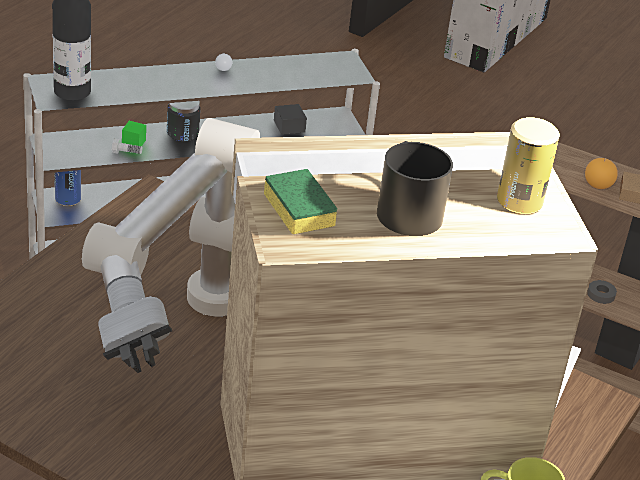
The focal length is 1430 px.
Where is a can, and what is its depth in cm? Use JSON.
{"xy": [527, 165], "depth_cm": 193.0}
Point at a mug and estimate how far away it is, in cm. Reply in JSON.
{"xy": [414, 196], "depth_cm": 187.8}
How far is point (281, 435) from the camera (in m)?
2.03
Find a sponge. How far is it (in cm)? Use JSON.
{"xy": [300, 201], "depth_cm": 190.3}
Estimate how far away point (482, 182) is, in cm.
203.6
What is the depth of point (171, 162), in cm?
445.1
